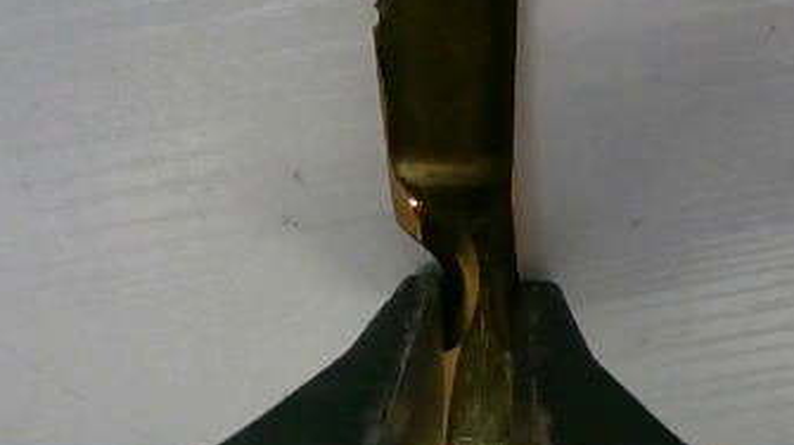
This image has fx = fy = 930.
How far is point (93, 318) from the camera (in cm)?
15.0
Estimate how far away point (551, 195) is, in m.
0.139
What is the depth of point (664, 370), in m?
0.157
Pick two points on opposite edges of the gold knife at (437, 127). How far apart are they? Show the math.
Physical span ≈ 1.8 cm
Edges: (385, 127), (513, 127)
Span in the image = 513 - 385 = 128 px
